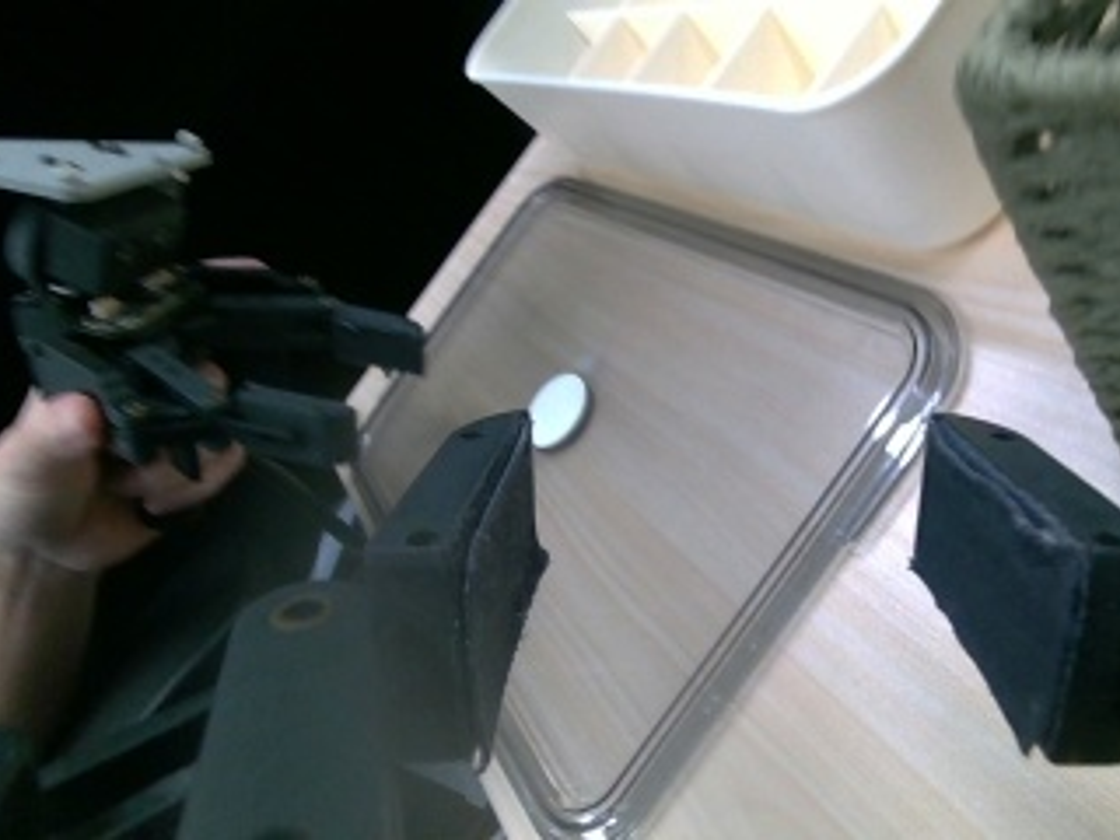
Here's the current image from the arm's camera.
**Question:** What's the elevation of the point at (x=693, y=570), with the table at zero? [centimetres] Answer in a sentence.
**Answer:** Measured up from the table, the point at (x=693, y=570) is at 0.0 cm.

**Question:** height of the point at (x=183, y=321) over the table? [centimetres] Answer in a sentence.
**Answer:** The point at (x=183, y=321) is 12.8 cm above the table.

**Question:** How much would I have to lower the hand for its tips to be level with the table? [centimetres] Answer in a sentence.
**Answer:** The fingertips are 10.8 cm off the table.

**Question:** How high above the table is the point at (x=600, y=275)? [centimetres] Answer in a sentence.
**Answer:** Relative to the table, the height of the point at (x=600, y=275) is 0.0 cm.

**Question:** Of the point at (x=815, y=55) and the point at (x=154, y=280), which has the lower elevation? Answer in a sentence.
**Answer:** Of the point at (x=815, y=55) and the point at (x=154, y=280), the point at (x=815, y=55) is lower.

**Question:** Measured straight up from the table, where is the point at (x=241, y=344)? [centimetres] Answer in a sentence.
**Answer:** Relative to the table, the height of the point at (x=241, y=344) is 10.7 cm.

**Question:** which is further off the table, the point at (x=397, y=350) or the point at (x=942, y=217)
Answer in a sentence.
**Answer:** Of the point at (x=397, y=350) and the point at (x=942, y=217), the point at (x=397, y=350) is higher.

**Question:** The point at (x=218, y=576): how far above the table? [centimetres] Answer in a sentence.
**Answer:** Relative to the table, the height of the point at (x=218, y=576) is 4.5 cm.

